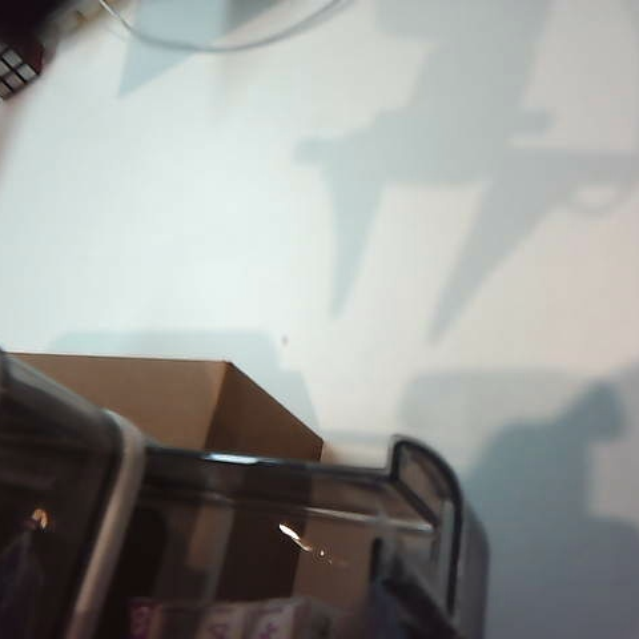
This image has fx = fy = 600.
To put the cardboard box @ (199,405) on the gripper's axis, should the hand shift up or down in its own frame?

Down.

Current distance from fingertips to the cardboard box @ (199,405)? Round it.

13 centimetres.

